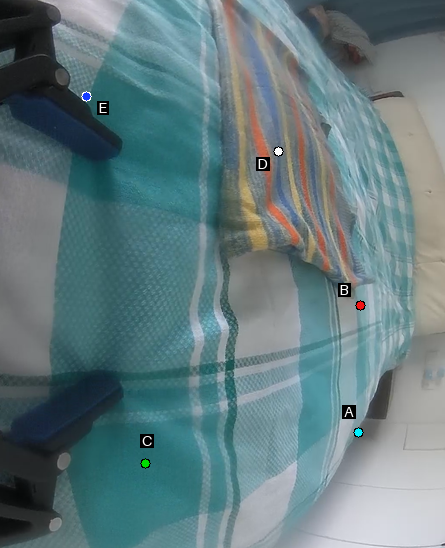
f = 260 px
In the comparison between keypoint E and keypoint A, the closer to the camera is keypoint E.
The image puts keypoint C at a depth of 3 inches.
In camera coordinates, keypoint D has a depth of 8 inches.
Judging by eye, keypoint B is 13 inches from the camera.
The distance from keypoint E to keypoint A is 75 inches.
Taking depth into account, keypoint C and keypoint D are 9 inches apart.
